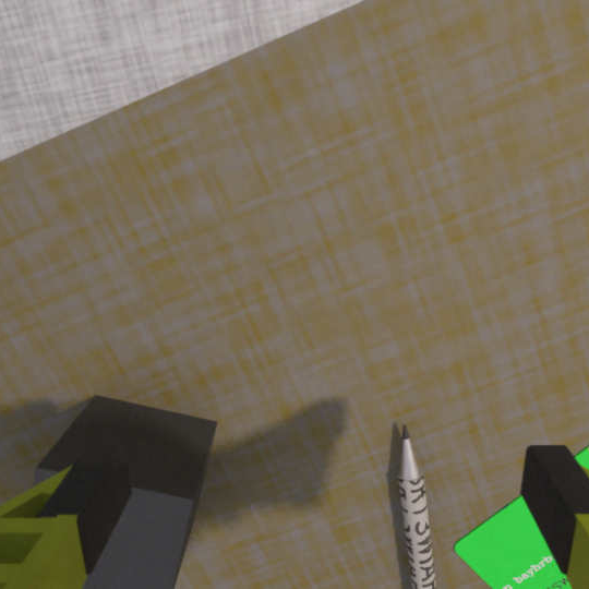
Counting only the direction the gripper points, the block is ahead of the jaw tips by 2.1 centimetres.
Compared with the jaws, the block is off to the left.
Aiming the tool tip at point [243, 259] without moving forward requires 2.3 centimetres left and 2.6 centimetres up.
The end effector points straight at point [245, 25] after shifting 2.0 centimetres left and 8.5 centimetres up.
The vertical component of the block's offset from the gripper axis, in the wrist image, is 2.1 centimetres down.
